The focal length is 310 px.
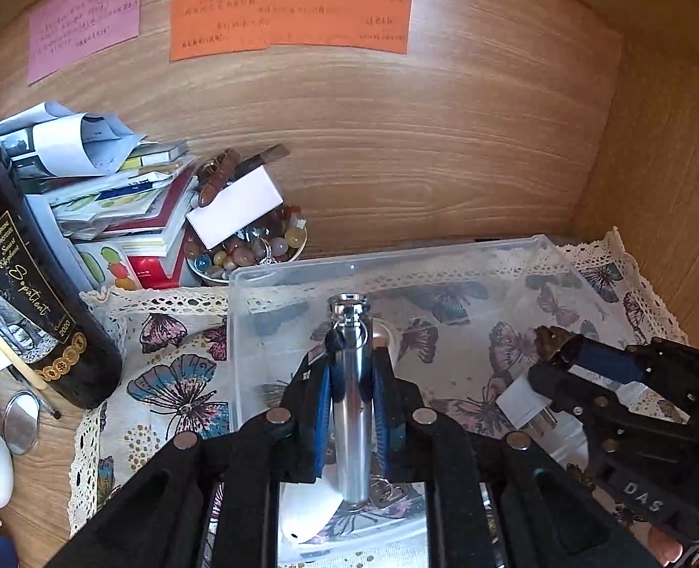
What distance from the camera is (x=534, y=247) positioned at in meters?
0.24

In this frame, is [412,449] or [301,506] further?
[301,506]

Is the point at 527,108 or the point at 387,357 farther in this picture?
the point at 527,108

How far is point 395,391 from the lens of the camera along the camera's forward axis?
0.304 ft

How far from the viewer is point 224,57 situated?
189mm

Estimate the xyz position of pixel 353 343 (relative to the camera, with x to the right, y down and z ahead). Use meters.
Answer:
(0.002, 0.022, 0.114)

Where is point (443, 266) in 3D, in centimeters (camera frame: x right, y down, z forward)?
(9.0, -1.6, 28.5)

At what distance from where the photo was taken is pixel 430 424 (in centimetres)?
7.5

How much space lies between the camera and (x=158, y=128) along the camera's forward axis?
0.707 feet

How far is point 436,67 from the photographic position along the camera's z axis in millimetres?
226

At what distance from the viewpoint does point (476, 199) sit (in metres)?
0.34

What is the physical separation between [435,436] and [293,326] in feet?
0.60

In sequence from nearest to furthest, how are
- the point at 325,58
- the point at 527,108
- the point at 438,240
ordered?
the point at 325,58 < the point at 527,108 < the point at 438,240

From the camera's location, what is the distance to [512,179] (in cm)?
32.6

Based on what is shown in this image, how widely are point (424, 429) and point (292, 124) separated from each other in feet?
0.86

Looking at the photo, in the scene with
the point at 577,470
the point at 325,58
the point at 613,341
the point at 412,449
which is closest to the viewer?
the point at 412,449

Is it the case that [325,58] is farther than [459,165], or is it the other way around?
[459,165]

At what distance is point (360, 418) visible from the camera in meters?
0.11

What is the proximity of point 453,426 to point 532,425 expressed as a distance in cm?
15.9

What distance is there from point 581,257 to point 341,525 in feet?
1.30

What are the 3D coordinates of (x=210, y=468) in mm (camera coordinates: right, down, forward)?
(-38, 51, 67)

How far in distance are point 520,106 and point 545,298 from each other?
214mm

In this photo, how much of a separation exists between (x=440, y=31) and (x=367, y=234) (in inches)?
9.26
